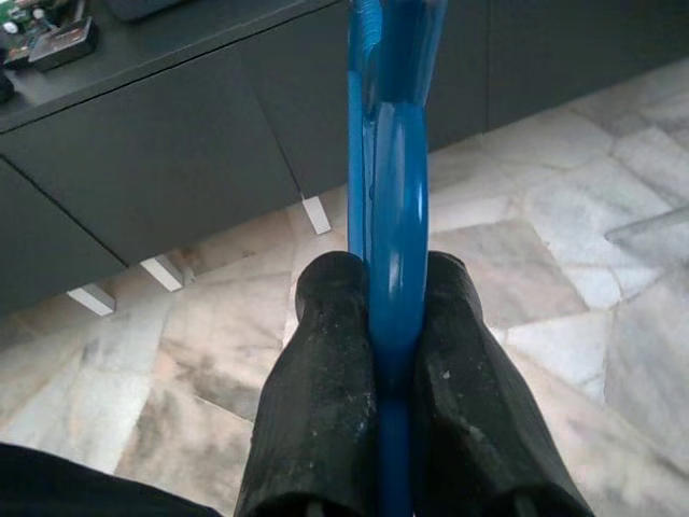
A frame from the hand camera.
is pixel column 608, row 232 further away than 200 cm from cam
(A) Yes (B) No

B

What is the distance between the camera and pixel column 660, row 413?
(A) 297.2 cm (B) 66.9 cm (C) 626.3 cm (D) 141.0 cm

B

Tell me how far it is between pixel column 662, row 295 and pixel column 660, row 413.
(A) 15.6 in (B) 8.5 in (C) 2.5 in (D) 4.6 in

B

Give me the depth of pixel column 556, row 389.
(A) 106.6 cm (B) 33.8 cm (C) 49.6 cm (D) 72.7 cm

D

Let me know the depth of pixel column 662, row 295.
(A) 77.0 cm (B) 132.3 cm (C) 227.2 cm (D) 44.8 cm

A

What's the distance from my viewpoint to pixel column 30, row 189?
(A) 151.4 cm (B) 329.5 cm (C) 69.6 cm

C

